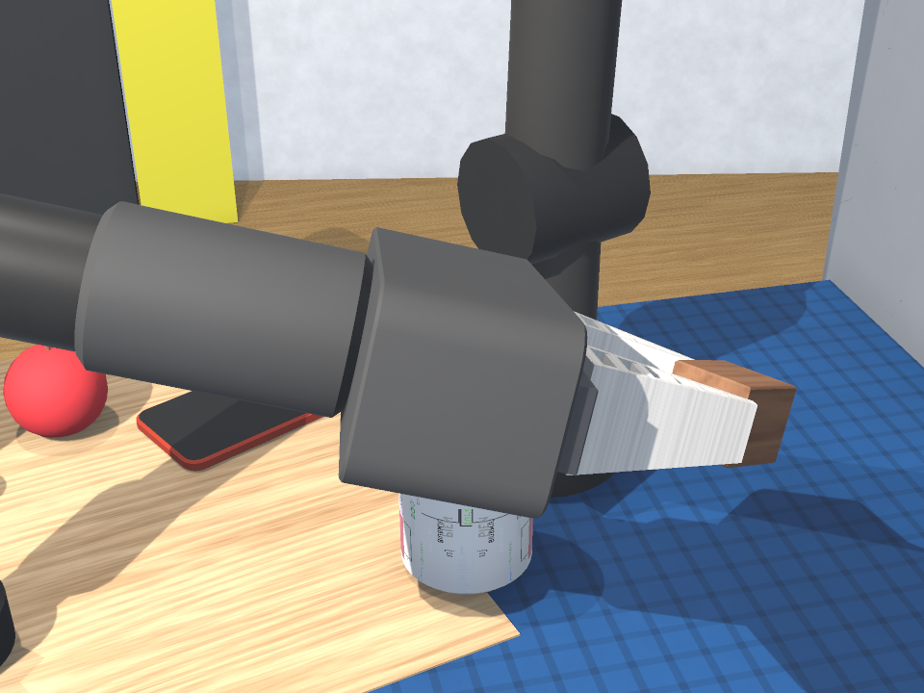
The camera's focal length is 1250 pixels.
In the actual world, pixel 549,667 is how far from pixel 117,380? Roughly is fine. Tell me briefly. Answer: It comes to 396 millimeters.
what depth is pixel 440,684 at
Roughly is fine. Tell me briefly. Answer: Maybe 622 millimeters.
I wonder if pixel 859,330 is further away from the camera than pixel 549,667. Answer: yes
